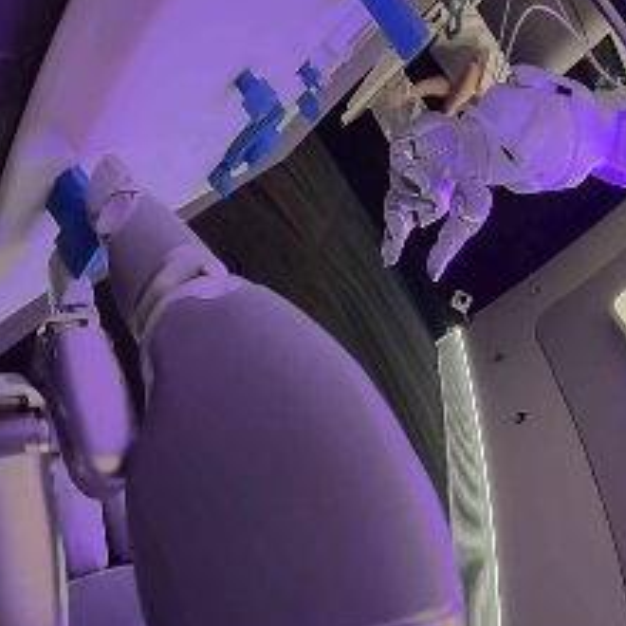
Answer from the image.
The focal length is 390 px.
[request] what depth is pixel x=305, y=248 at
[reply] Around 1.727 m
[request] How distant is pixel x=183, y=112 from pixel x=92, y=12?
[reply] Around 0.054 m
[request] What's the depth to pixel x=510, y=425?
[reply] Around 2.171 m
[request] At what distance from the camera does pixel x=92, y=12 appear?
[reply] Around 0.064 m
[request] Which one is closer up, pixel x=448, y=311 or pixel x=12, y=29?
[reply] Pixel x=12, y=29
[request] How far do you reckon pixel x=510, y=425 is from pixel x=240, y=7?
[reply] Around 2.464 m
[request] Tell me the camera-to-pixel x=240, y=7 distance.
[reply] Around 0.092 m
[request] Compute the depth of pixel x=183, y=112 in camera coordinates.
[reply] Around 0.118 m
